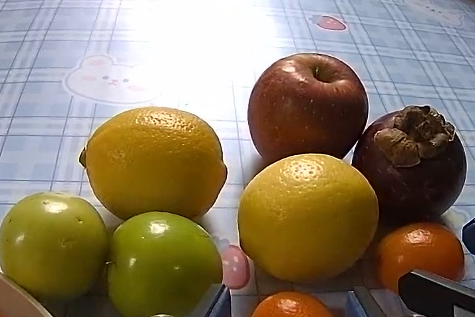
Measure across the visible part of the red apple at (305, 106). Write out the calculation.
Physical span ≈ 6.1 cm
Endpoints: (247, 112), (368, 101)
Apparent span = √((368 − 247)² + (112 − 101)²) = 121 px
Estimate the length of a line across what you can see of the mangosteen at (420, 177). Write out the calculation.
Physical span ≈ 5.7 cm
Endpoints: (386, 114), (440, 215)
Apparent span = √((440 − 386)² + (215 − 114)²) = 115 px
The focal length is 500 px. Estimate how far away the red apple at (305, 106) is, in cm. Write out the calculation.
Depth = focal length × physical span / apparent span = 500 × 6.1 / 121 = 25.2 cm
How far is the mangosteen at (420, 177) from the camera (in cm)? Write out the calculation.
Depth = focal length × physical span / apparent span = 500 × 5.7 / 115 = 24.8 cm
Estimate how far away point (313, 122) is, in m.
0.236
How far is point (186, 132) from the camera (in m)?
0.208
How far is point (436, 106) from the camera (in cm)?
34.5
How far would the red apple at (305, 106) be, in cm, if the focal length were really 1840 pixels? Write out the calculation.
Depth = focal length × physical span / apparent span = 1840 × 6.1 / 121 = 92.8 cm
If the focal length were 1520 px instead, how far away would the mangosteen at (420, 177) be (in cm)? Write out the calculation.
Depth = focal length × physical span / apparent span = 1520 × 5.7 / 115 = 75.3 cm
